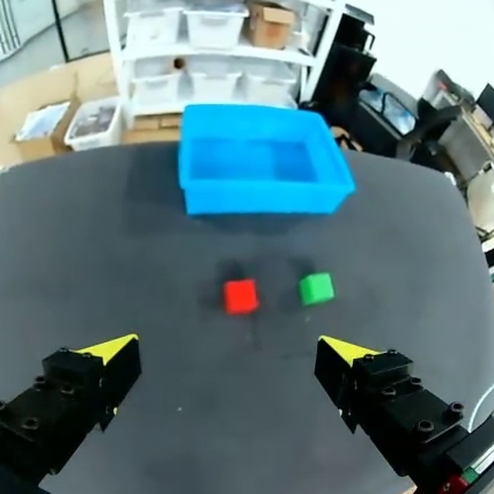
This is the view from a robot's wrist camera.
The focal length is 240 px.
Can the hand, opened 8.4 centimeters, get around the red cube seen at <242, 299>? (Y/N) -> Y
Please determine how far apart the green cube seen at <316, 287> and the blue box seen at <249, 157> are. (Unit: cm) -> 23.1
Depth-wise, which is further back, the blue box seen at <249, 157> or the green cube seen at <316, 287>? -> blue box
